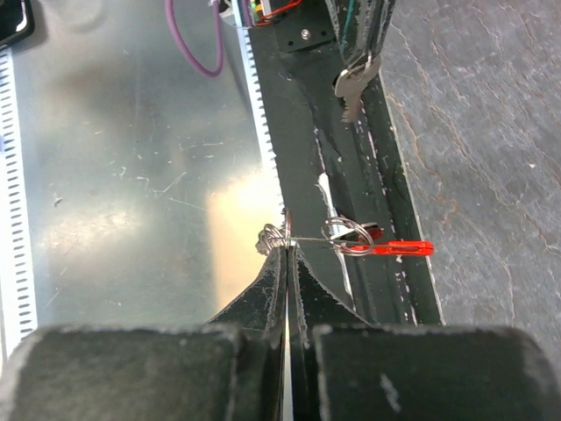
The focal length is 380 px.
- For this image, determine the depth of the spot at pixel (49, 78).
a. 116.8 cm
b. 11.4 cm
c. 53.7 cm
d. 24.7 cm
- c
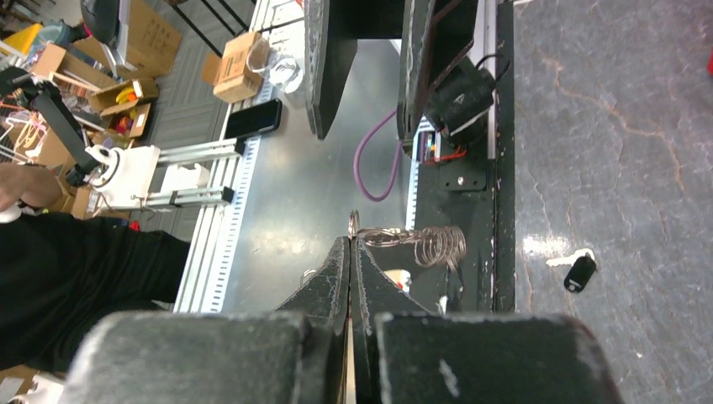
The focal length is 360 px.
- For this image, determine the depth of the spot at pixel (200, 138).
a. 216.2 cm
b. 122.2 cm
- a
